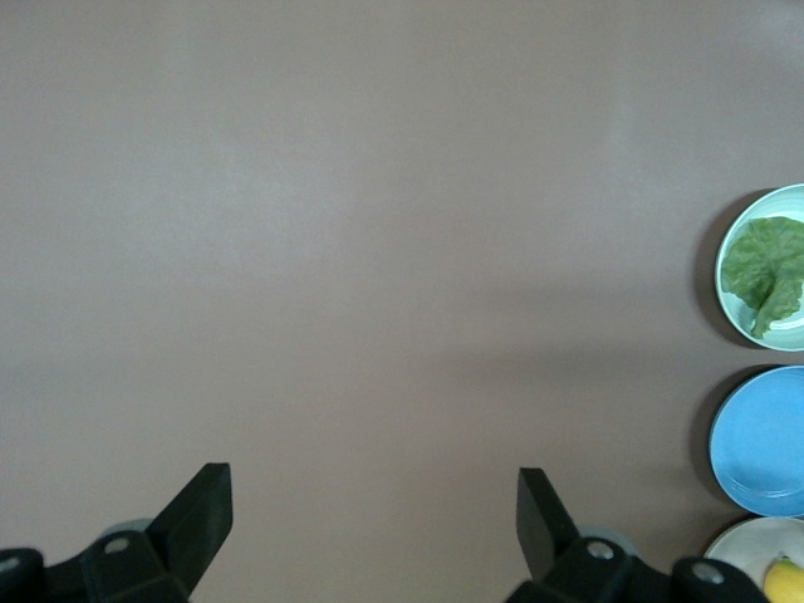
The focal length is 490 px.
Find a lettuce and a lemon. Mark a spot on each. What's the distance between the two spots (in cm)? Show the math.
Lettuce: at (763, 264), depth ≈ 58.0 cm
Lemon: at (780, 578), depth ≈ 62.1 cm
Offset across the image ≈ 40.2 cm
Depth offset = 62.1 − 58.0 = 4.1 cm
Distance = √(offset across the image² + depth offset²) = √(40.2² + 4.1²) = 40.4 cm
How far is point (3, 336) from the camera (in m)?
0.594
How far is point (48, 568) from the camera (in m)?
0.107
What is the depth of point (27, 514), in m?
0.625
